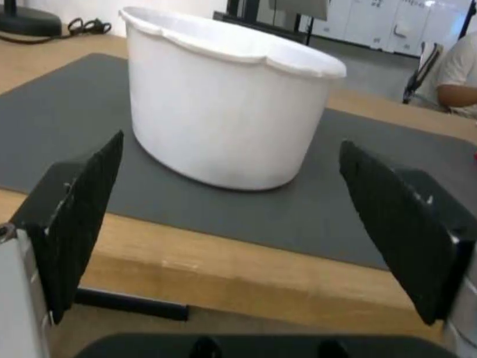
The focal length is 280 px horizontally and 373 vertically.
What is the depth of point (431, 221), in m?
0.080
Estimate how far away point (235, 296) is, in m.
0.204
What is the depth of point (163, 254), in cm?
19.8
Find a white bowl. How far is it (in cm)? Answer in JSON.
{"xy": [229, 98], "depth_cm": 21.4}
